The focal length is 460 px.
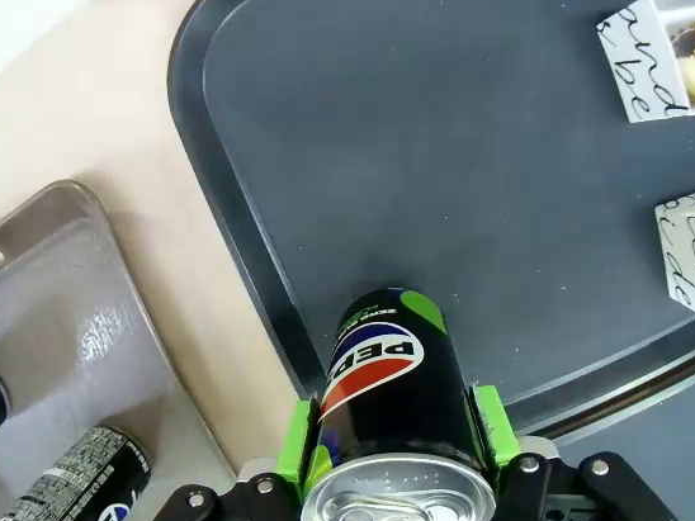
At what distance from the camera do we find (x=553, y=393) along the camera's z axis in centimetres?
23.1

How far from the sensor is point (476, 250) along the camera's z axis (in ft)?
0.684

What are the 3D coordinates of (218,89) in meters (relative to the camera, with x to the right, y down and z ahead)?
(-0.055, -0.075, 0.185)

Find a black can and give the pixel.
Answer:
(389, 364)

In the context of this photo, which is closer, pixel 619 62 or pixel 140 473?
pixel 619 62

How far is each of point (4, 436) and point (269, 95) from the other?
11.07 inches

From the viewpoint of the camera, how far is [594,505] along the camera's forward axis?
9.0 cm

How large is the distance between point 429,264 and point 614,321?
0.114m

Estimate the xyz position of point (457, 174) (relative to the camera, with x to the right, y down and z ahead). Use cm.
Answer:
(4.9, -3.9, 20.0)

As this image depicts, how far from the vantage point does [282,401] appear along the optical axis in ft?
0.749

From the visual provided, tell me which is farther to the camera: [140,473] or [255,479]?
[140,473]

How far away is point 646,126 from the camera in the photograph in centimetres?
19.6

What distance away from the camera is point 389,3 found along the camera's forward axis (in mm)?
179

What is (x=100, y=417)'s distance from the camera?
0.230 metres

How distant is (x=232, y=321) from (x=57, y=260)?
100 mm

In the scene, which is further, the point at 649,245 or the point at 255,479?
the point at 649,245

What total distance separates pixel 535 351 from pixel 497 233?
0.068m

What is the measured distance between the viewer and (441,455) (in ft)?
0.330
